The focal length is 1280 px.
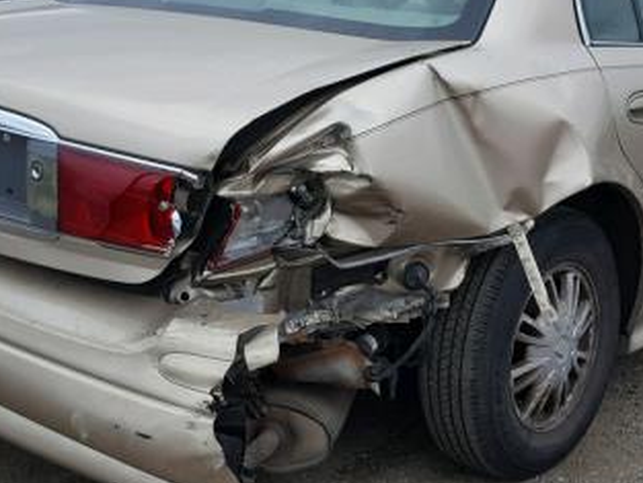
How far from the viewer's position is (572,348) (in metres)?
3.40

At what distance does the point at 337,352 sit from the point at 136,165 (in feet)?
2.16

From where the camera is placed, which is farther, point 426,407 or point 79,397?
point 426,407

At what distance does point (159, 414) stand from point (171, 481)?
15cm

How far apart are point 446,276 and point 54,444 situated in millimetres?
942

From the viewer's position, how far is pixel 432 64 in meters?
2.89

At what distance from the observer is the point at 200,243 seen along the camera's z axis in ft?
8.81

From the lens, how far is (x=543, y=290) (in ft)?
10.0

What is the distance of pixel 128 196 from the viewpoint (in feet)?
8.54

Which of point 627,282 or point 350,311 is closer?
point 350,311

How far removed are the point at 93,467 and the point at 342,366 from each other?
59cm

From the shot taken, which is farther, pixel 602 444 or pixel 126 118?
pixel 602 444

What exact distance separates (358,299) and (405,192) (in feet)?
0.94

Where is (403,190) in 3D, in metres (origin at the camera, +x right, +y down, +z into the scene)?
(0.18, -0.11, 2.72)

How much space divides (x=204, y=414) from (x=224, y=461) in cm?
11

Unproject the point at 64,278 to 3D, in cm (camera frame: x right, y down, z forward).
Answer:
(-57, 8, 285)

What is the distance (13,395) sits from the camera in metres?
2.81

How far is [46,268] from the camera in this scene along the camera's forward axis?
9.41ft

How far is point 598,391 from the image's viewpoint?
3.56 m

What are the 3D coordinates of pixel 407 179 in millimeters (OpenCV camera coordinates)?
(185, -132, 2728)

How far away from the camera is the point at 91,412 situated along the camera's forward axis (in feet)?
8.77
